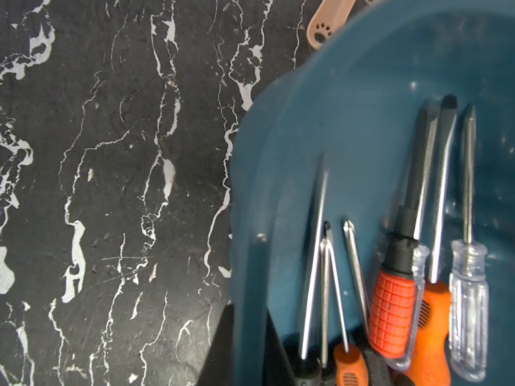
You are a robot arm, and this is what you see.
What's the span of the ribbed orange handle near (391, 309) along its longest direction, in centimeters? Return JSON.
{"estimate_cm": 3.9}
What's the camera's distance to the smooth orange handle near (352, 381), in centimeters? Return JSON.
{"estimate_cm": 13.7}
